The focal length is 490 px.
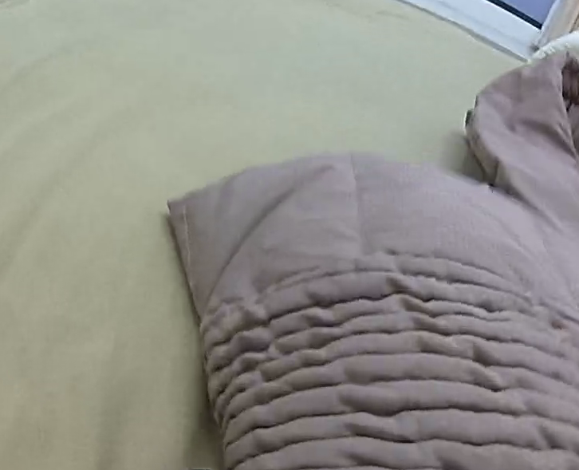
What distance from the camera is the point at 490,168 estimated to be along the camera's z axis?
0.907 feet

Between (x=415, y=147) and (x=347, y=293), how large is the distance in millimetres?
281

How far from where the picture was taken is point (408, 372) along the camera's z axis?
0.091m

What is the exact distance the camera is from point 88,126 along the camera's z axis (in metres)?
0.251

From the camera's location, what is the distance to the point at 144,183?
218 mm

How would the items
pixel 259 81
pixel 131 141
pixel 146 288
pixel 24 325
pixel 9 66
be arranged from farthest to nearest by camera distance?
pixel 259 81 → pixel 9 66 → pixel 131 141 → pixel 146 288 → pixel 24 325

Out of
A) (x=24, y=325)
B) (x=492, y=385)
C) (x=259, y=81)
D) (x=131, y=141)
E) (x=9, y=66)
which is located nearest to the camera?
(x=492, y=385)

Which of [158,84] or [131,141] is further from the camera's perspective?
[158,84]

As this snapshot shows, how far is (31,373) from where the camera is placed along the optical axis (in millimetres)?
116

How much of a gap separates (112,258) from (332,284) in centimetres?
8.8

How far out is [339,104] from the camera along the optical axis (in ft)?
1.265

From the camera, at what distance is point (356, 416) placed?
8.5 cm

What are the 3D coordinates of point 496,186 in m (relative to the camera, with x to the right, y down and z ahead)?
(0.119, -0.033, 0.268)

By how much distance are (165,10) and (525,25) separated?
274.1cm

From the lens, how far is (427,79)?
1.887ft

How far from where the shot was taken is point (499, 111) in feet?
1.131

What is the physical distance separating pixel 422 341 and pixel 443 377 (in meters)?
0.010

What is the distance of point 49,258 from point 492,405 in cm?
14.5

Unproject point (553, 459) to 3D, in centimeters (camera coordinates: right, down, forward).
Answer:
(4.7, 3.5, 7.0)

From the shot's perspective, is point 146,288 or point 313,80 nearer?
point 146,288

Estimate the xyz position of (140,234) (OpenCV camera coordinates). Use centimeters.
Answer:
(-5.6, -0.2, 18.2)

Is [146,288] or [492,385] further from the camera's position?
[146,288]

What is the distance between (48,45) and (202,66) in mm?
128
